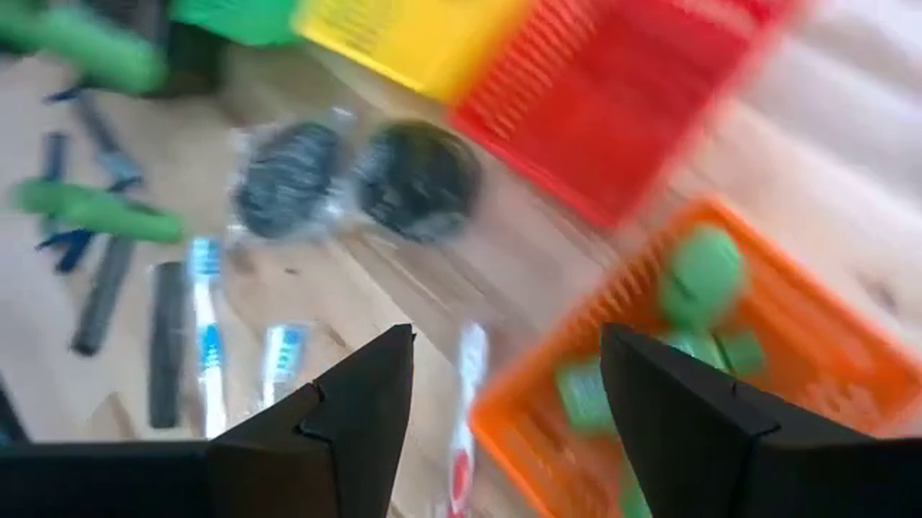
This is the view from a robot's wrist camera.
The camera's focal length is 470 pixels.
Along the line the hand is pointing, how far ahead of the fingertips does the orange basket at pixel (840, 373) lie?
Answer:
8.3 centimeters
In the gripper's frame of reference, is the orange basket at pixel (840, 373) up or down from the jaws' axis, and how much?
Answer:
6.6 centimeters down
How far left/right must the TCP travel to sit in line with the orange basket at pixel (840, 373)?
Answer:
15.7 centimeters right
